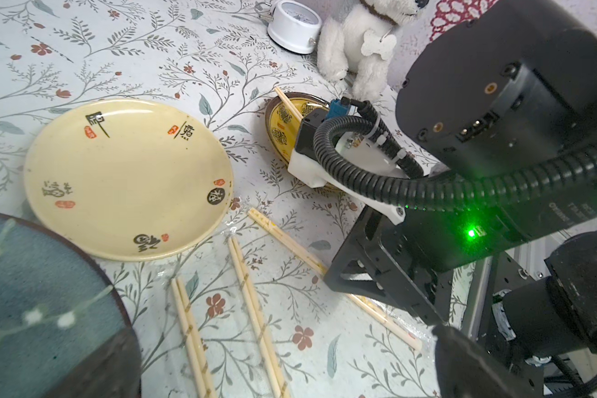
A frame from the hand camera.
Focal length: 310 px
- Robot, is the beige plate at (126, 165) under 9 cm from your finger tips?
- No.
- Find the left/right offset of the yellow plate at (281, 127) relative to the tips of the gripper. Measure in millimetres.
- Maybe 17 mm left.
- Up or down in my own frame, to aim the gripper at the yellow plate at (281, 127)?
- It's down.
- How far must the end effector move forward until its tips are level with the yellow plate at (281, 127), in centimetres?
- 29.5 cm from the fingertips.
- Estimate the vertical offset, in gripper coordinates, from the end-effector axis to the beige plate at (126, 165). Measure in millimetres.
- You'd move 25 mm down.
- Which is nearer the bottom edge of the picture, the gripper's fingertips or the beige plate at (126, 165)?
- The gripper's fingertips are closer to the bottom edge than the beige plate at (126, 165).
